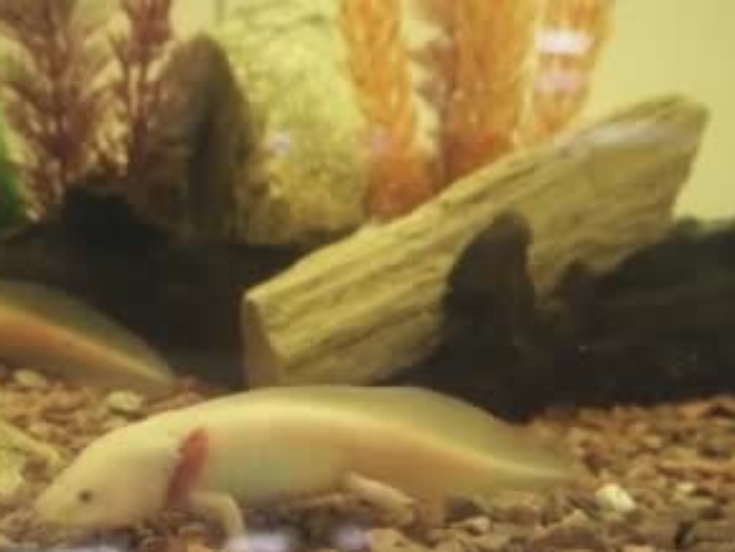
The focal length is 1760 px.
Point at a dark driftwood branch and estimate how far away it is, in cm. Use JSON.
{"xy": [723, 309], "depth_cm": 86.3}
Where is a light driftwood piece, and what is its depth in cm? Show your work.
Position in the image: (415, 250)
Opposite edges: (247, 357), (705, 118)
Size in the image = sqrt((705 - 247)**2 + (357 - 118)**2) = 517 px
True size ~ 22.3 cm
Distance = focal length * true size / size in the image = 1760 * 22.3 / 517 = 75.9 cm
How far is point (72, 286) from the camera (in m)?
0.694
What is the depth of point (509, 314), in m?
0.783
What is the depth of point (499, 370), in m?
0.782
